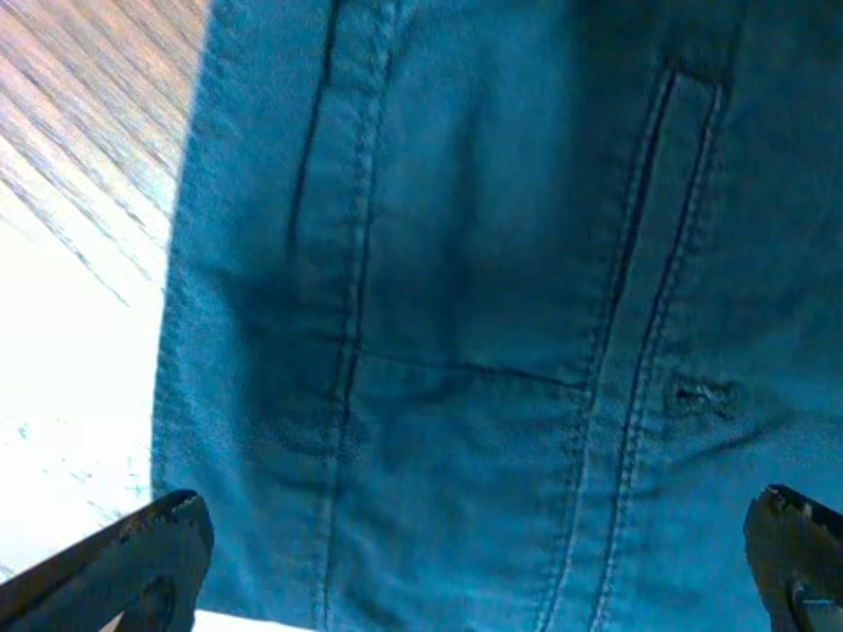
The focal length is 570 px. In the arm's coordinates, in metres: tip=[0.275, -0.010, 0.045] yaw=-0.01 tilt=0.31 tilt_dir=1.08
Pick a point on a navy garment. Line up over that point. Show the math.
Navy garment: at (603, 278)
Where the gripper would land: (443, 402)
Error right in the picture ≈ 0.042 m
Error up in the picture ≈ 0.033 m
Picture right, in the arm's axes = (cos(yaw), sin(yaw)) = (cos(-0.01), sin(-0.01)) = (1.000, -0.010)
Picture up, in the arm's axes = (-sin(yaw), cos(yaw)) = (0.010, 1.000)
Move = error right · picture right + error up · picture up = 0.042 · (1.000, -0.010) + 0.033 · (0.010, 1.000) = (0.042, 0.033) m
Goal = tip + move = (0.275, -0.010) + (0.042, 0.033) = (0.317, 0.023) m
Length of the move = √(0.042² + 0.033²) = 0.053 m
Already lined up (within 0.02 m)? 0.053 ≥ 0.02, so no
